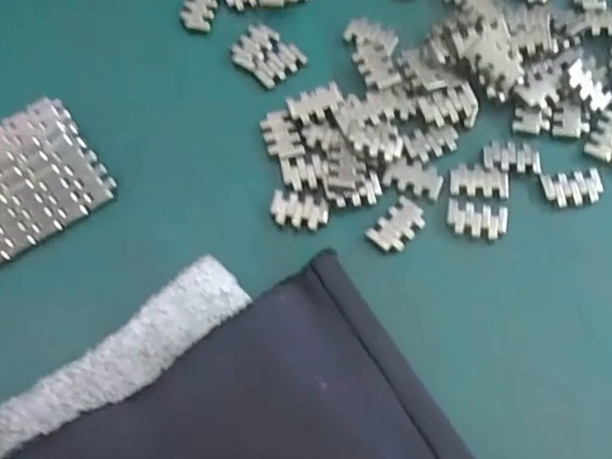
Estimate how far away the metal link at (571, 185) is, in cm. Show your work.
Opposite edges: (543, 192), (602, 184)
True size ≈ 2.1 cm
Size in pixels = √((602 - 543)² + (192 - 184)²) = 60 px
Focal length ≈ 640 px
Distance = focal length · true size / size in pixels = 640 · 2.1 / 60 = 22.4 cm
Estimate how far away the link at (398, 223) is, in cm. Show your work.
Opposite edges: (417, 205), (377, 247)
True size ≈ 2.0 cm
Size in pixels = √((417 - 377)² + (247 - 205)²) = 58 px
Distance = focal length · true size / size in pixels = 640 · 2.0 / 58 = 22.1 cm
